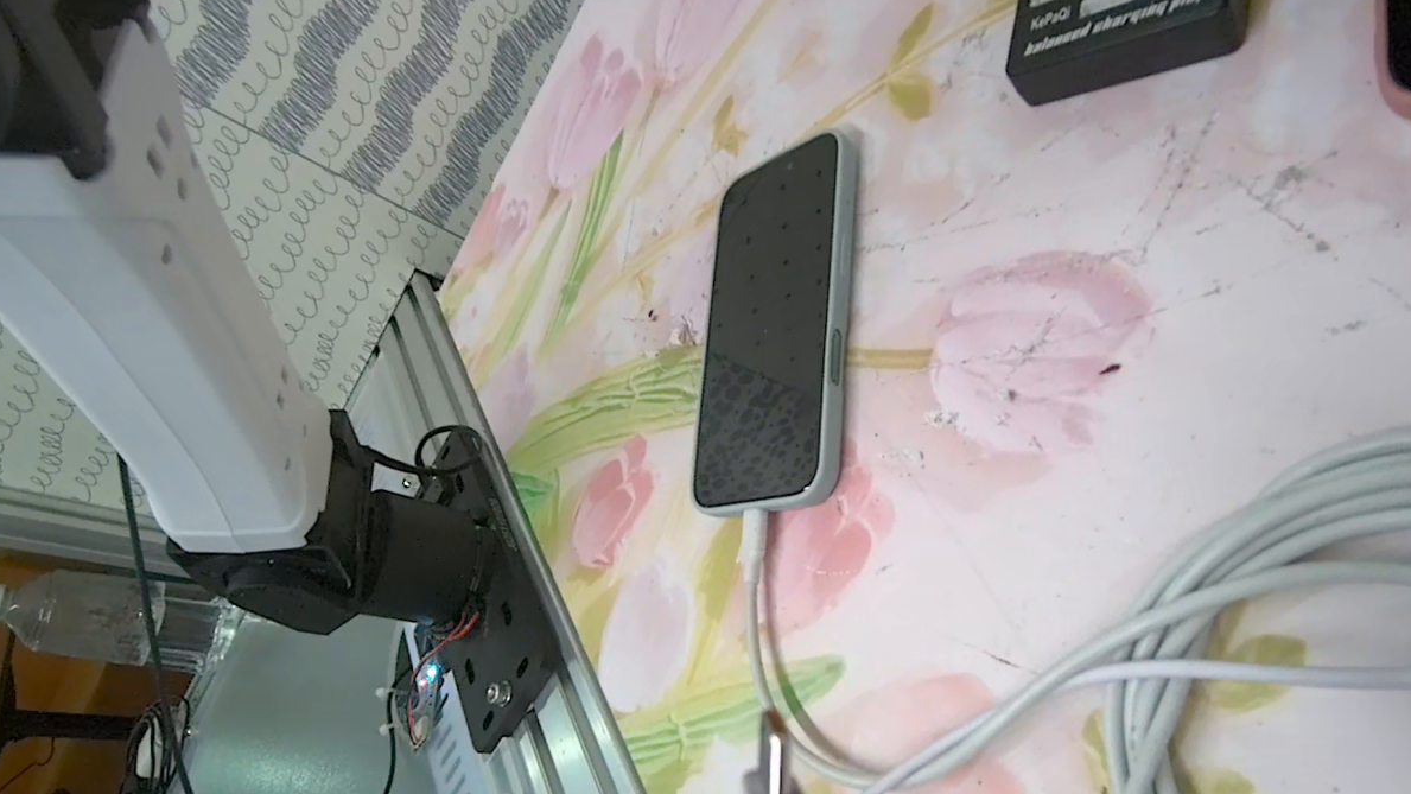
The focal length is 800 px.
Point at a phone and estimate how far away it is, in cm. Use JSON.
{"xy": [771, 398], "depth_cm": 32.2}
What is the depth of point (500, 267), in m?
0.555
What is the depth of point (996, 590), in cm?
24.7
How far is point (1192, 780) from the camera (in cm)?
19.9
